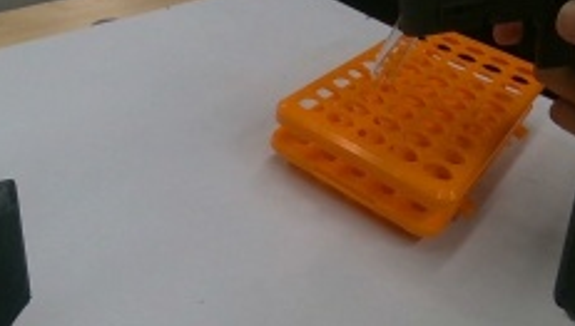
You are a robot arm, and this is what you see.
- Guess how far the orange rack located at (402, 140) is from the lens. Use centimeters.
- 34.6 centimeters
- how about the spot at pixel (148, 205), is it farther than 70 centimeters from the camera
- no
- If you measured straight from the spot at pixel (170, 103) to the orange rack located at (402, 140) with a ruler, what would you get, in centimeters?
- 17.6 centimeters
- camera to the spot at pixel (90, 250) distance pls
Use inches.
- 11.0 inches
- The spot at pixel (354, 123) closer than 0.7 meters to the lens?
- yes
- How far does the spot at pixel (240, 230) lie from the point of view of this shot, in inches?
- 12.5 inches
